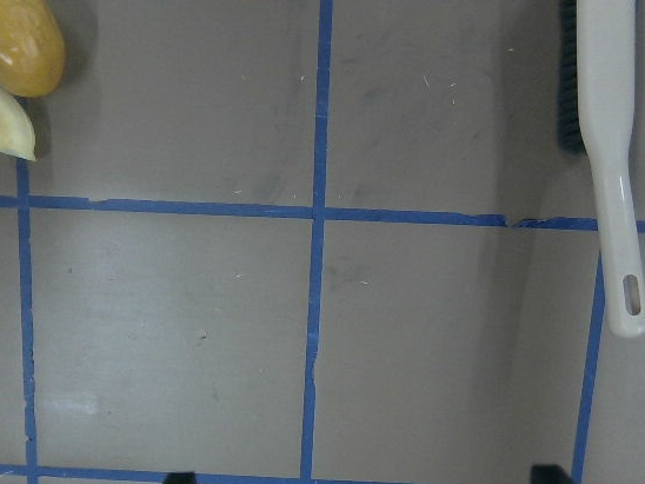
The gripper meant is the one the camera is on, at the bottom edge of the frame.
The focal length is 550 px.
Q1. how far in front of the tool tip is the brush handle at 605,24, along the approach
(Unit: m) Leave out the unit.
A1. 0.238

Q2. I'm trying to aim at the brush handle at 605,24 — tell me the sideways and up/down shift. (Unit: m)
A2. right 0.182, up 0.213

